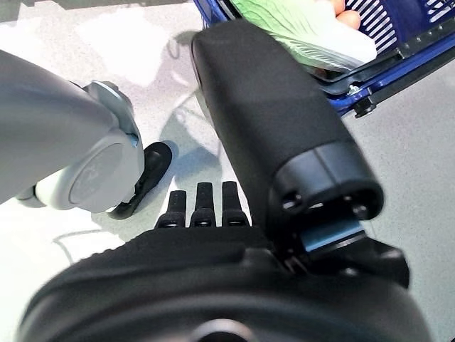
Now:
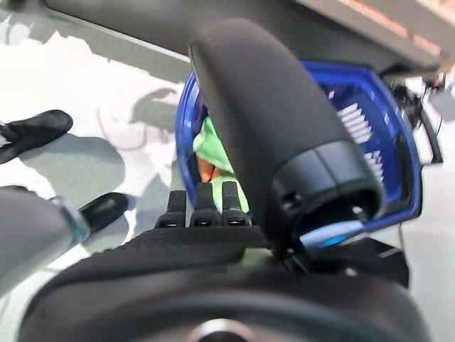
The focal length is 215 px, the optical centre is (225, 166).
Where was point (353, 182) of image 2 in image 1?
on the gripper
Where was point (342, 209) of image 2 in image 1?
on the gripper
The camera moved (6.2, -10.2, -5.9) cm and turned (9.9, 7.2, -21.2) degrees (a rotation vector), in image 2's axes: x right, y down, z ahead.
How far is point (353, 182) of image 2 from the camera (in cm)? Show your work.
In image 1: it moves with the camera, so can't triangulate
Depth by eye ~ 5.0 cm
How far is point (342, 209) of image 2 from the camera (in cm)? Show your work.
In image 1: it moves with the camera, so can't triangulate
Depth by eye ~ 5.6 cm
